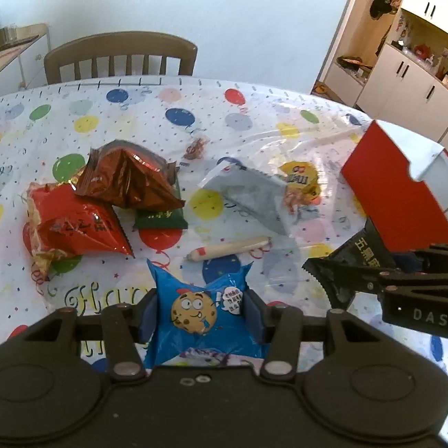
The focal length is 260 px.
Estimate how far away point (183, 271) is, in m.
0.224
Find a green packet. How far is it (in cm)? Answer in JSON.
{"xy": [161, 219], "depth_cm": 23.8}
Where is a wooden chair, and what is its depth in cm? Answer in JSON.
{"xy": [121, 44], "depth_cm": 54.4}
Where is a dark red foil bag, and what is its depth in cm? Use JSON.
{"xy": [126, 179], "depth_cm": 20.8}
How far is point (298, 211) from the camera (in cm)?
23.4
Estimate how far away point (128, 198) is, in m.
0.215
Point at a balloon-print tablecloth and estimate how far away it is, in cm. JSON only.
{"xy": [140, 110], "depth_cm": 34.8}
